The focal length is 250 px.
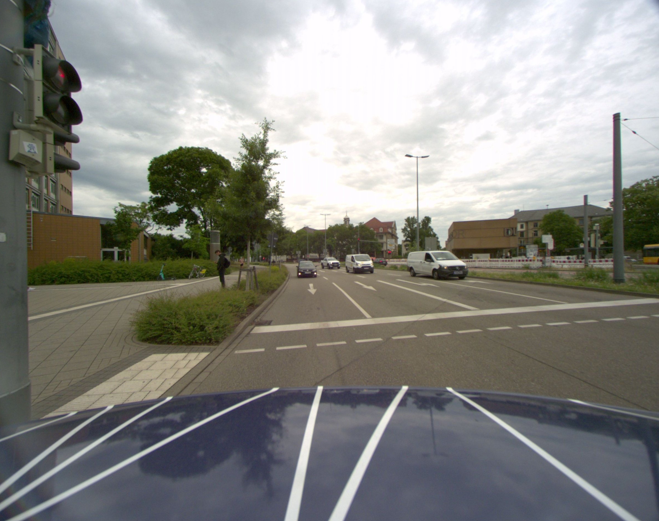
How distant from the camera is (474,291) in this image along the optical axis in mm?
10954

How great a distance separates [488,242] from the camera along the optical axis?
139 ft

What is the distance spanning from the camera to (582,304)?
7715 millimetres

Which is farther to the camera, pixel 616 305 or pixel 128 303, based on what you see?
pixel 128 303

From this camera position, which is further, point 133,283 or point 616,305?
point 133,283

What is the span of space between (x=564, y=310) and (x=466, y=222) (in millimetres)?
41084

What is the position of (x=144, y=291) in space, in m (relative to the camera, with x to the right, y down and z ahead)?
(-8.94, 1.50, 11.81)

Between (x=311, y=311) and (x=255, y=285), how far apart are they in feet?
10.9

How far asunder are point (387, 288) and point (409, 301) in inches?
151

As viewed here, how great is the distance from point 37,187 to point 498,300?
10.7m

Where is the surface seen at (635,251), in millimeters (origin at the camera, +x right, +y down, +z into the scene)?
(94134, -2822, 80594)

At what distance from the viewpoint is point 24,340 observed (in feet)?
15.7

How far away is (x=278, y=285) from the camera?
45.2 ft

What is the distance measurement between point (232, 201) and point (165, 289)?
6356 mm

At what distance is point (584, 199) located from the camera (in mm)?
24901

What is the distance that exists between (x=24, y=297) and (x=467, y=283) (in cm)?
1992

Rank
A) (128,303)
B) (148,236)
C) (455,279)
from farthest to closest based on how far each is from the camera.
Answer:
1. (148,236)
2. (455,279)
3. (128,303)

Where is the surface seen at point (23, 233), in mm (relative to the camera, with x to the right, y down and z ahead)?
(-22793, -2011, 17945)

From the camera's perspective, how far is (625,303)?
25.0 feet

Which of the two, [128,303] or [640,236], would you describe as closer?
[128,303]

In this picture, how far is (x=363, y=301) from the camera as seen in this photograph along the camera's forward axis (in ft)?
31.0

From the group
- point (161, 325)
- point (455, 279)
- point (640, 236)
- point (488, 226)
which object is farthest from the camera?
point (640, 236)

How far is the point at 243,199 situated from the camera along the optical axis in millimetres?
9288
